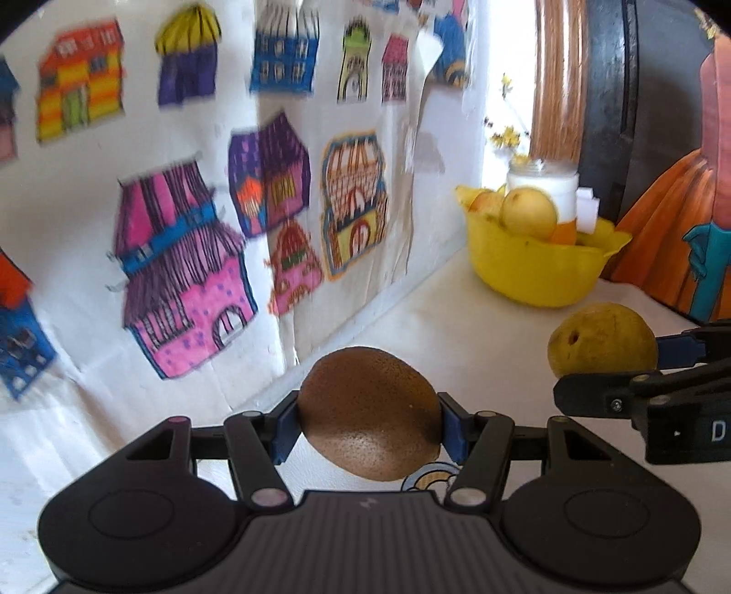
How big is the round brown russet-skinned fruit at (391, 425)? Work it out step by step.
Real size: about 5.8 cm
Endpoints: (307, 375), (438, 454)
Size in the image = sqrt((438 - 307)^2 + (454 - 375)^2) = 153 px
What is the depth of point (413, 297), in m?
0.372
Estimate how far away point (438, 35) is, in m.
0.252
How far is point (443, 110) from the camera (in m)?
0.315
